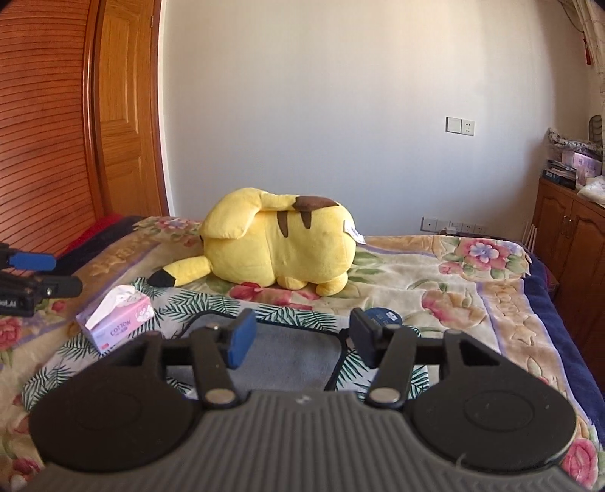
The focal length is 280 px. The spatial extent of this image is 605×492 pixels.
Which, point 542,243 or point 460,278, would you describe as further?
point 542,243

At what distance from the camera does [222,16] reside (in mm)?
1207

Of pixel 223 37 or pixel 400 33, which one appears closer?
pixel 400 33

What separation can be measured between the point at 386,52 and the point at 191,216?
1616mm

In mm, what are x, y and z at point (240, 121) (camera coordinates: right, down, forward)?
(-365, -733, 1489)

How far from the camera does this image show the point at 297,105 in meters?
1.379

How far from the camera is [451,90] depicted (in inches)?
44.52

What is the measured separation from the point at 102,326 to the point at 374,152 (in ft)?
4.583

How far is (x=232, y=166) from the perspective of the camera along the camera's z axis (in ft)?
5.327

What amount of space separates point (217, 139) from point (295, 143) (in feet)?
1.628

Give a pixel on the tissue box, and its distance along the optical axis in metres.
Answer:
(117, 322), 0.411 metres

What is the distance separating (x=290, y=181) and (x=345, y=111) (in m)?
0.505

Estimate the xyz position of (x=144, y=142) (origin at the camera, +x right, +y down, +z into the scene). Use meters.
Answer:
(-1.014, -0.669, 1.492)

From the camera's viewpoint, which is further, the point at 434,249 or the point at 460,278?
the point at 434,249

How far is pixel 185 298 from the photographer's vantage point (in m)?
0.564

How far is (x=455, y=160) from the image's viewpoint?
127.9 cm

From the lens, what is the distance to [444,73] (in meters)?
1.103

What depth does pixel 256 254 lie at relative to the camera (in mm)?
615
